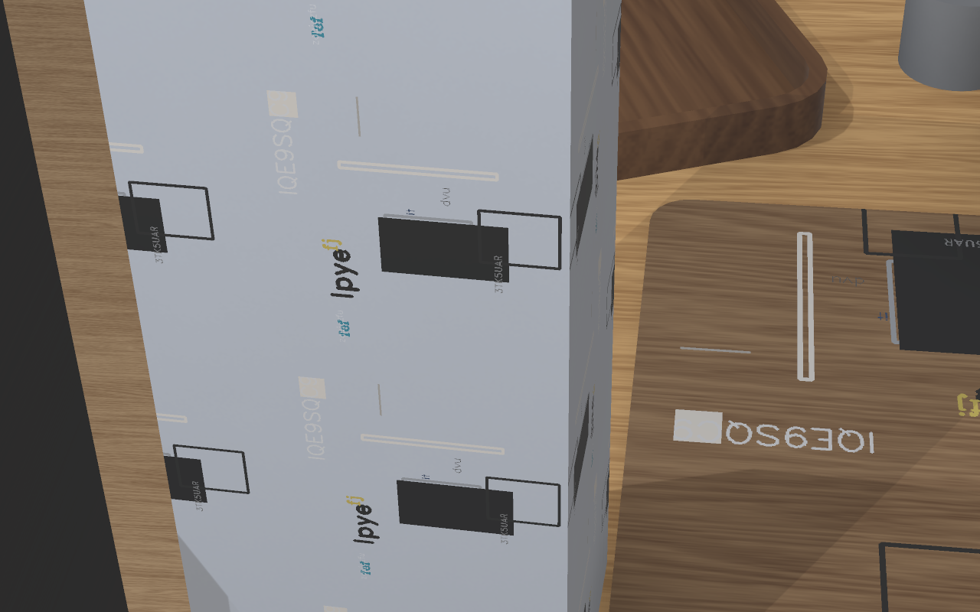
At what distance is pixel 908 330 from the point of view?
1.675 ft

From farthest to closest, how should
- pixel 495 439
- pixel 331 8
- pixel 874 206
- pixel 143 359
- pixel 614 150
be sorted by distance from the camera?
1. pixel 143 359
2. pixel 874 206
3. pixel 614 150
4. pixel 495 439
5. pixel 331 8

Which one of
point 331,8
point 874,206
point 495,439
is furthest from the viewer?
point 874,206

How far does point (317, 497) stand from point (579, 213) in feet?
0.254

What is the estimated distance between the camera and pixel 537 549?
0.342m

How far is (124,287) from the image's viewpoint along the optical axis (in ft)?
6.496

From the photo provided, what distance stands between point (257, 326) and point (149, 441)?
58.99 inches

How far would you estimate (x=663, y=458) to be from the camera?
47.2 centimetres

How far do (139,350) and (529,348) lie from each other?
1624mm

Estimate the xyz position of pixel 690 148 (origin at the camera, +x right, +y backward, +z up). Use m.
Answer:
(0.062, -0.573, 0.049)

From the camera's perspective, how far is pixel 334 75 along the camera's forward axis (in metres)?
0.286

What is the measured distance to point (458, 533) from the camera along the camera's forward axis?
1.125ft

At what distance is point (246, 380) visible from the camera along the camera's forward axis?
328 mm

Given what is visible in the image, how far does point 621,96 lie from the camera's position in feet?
1.990

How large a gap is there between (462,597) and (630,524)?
0.107m

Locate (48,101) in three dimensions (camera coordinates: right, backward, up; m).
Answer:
(-0.545, -2.284, 0.253)

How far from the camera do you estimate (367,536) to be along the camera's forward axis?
0.348 metres

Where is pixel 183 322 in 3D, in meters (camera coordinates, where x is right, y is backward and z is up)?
(-0.053, -0.322, -0.003)

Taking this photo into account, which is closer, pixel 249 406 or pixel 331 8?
pixel 331 8

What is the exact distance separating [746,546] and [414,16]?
0.211m

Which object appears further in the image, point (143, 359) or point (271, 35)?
point (143, 359)

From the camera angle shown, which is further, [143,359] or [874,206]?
[143,359]
